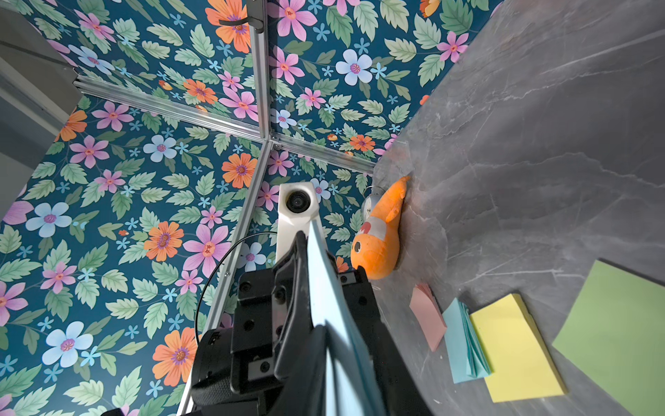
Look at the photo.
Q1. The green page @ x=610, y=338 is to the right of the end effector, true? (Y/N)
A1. Y

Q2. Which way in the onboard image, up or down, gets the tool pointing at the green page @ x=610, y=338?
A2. Down

